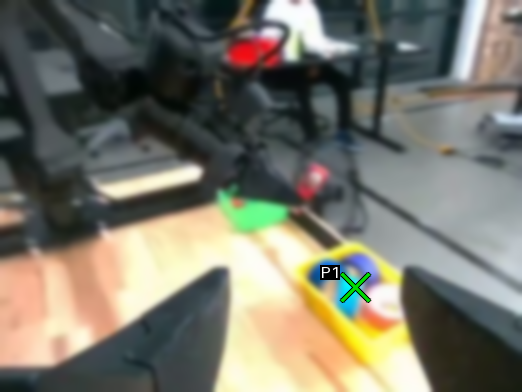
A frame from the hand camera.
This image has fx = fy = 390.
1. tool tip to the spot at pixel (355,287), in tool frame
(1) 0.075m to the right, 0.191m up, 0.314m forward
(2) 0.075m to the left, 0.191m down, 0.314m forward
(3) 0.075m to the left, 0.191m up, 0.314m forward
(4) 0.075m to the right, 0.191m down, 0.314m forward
4
